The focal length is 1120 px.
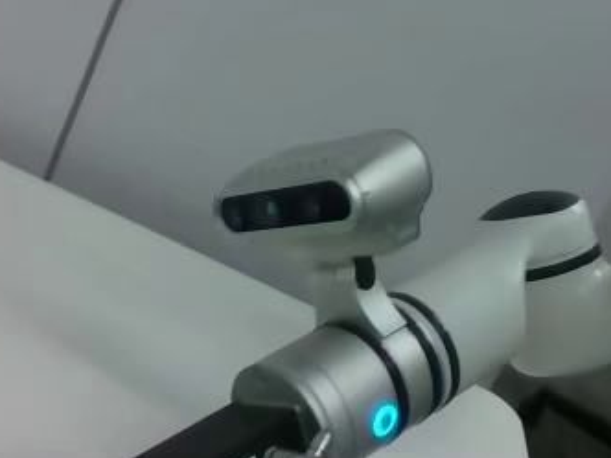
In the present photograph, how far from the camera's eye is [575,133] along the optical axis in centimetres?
82.4

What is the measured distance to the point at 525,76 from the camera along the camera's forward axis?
808 millimetres

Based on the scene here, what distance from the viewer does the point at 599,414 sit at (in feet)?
8.498

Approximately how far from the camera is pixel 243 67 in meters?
0.817

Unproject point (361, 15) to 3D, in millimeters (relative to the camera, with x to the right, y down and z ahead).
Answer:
(40, -152, 797)

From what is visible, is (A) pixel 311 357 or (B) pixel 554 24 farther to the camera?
(B) pixel 554 24

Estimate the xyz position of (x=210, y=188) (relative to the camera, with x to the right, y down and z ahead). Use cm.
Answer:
(-7.3, -3.1, 85.7)

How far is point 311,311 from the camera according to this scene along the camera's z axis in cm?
83.0

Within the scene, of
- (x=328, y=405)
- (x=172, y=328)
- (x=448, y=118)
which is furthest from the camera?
(x=448, y=118)

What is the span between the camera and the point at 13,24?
814 mm

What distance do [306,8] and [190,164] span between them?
5.87 inches

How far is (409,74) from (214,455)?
0.453 metres

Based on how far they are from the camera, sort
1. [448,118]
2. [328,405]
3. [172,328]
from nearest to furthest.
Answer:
1. [328,405]
2. [172,328]
3. [448,118]

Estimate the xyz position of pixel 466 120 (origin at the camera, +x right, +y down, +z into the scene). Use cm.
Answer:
(11.7, -7.9, 82.4)

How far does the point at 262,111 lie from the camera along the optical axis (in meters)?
0.830

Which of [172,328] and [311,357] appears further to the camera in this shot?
[172,328]

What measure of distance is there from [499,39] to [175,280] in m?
0.284

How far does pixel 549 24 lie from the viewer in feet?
2.599

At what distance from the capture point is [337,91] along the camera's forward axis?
0.820m

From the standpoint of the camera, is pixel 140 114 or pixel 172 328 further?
pixel 140 114

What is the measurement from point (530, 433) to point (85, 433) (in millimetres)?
2036

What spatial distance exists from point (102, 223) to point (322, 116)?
18.0cm

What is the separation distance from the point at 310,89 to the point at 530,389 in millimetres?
1946
